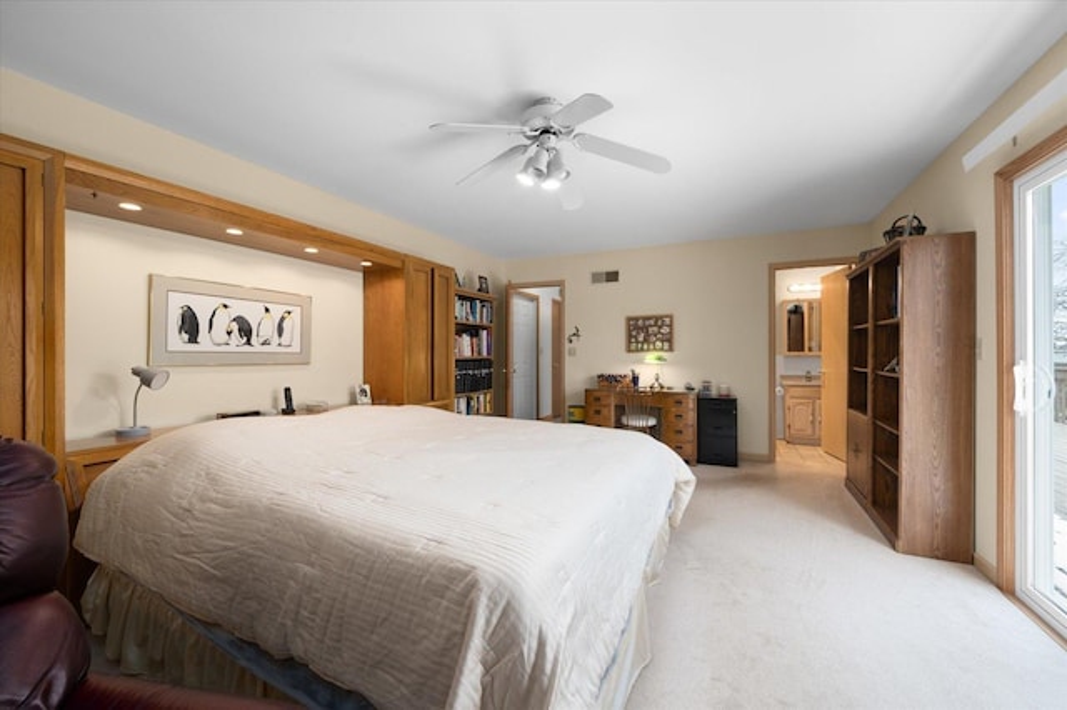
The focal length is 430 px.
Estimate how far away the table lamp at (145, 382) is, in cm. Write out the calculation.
Edges: (152, 366), (134, 438)
Actual span: about 37.2 cm
Apparent span = sqrt((152 - 134)^2 + (438 - 366)^2) = 74 px
Depth = focal length * actual span / apparent span = 430 * 37.2 / 74 = 216.2 cm
